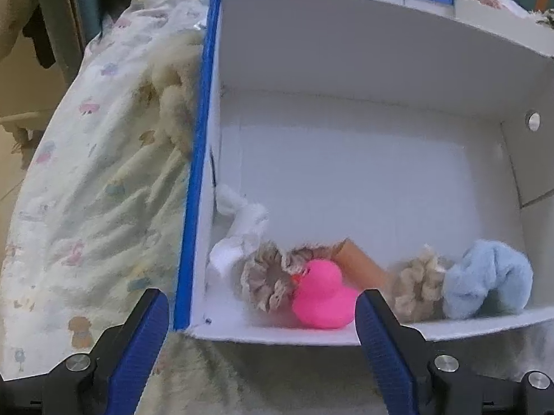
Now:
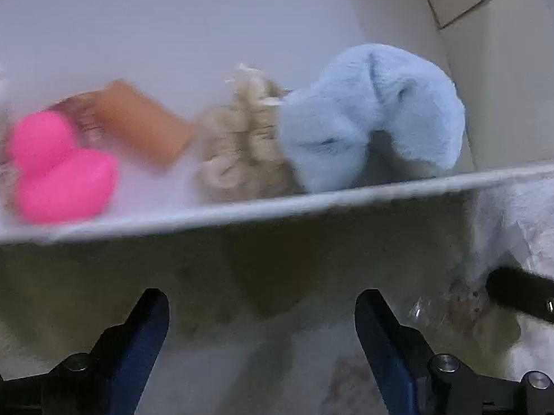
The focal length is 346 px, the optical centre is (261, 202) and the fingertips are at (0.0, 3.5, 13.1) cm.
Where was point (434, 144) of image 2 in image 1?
[519, 300]
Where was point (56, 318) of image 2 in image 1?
[293, 383]
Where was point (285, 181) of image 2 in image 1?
[433, 310]
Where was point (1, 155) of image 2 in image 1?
[264, 273]
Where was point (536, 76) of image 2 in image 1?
out of view
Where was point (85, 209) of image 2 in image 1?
[343, 323]
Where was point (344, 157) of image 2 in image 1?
[474, 302]
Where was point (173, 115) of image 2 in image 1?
[379, 267]
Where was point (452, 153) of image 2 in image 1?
[525, 302]
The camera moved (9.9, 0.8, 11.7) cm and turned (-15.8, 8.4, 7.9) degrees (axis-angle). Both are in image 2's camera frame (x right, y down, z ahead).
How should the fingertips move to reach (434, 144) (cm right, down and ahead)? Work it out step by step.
Match in image 1: (519, 300)
Lens distortion: too large to triangulate
Depth: about 11.3 cm
Right of the camera: about 6.3 cm
Down from the camera: about -2.1 cm
Offset = (right, down, depth) - fingertips = (6.3, -2.1, 11.3) - (0.0, 3.5, 13.1) = (6.3, -5.6, -1.8) cm
Between the fingers? no
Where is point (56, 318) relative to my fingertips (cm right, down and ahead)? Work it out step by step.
Match in image 1: (293, 383)
Lens distortion: too large to triangulate
Depth: about 13.4 cm
Right of the camera: about -9.5 cm
Down from the camera: about 5.4 cm
Offset = (right, down, depth) - fingertips = (-9.5, 5.4, 13.4) - (0.0, 3.5, 13.1) = (-9.5, 1.9, 0.3) cm
Between the fingers? no
